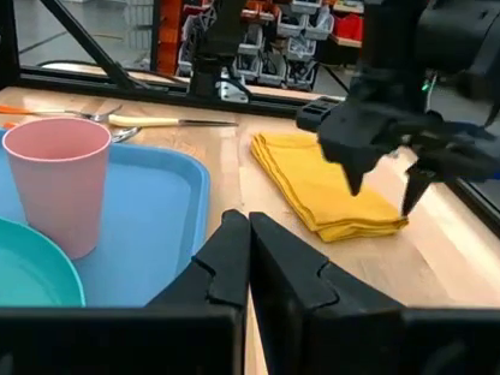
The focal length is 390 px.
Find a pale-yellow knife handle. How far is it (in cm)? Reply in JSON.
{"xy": [124, 121], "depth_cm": 62.1}
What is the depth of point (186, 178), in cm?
49.5
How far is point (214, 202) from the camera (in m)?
0.463
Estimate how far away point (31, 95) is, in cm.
69.5
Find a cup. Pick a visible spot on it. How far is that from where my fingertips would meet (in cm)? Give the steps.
Where the fingertips would meet: at (244, 228), depth ≈ 10.9 cm
Cup: at (57, 147), depth ≈ 35.9 cm
Forward = object depth − fingertip depth = 35.9 − 10.9 = 25.0 cm
Right of the fingertips ≈ -14.9 cm
Down from the fingertips ≈ -3.2 cm
Total distance = √(forward² + right² + down²) = √(25.0² + (-14.9)² + (-3.2)²) = 29.3 cm
